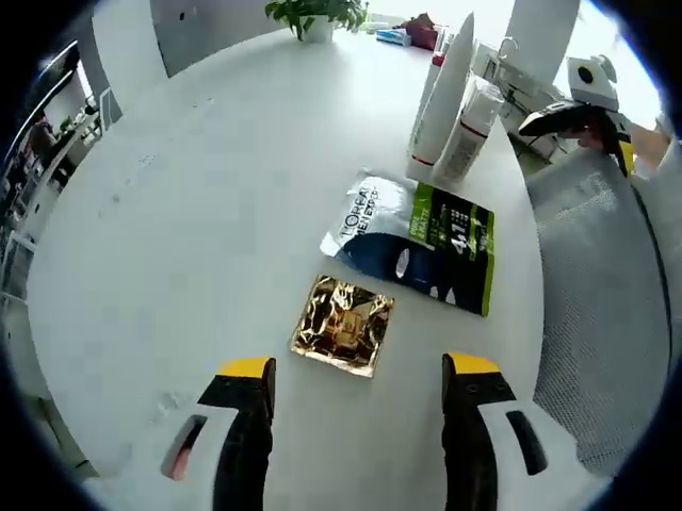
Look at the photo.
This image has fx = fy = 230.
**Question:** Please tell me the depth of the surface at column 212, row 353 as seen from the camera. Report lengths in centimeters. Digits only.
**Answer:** 14.4

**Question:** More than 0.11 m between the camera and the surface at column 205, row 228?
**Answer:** yes

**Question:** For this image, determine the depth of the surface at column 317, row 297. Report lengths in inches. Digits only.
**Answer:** 6.7

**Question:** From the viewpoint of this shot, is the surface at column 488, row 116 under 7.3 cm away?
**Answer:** no

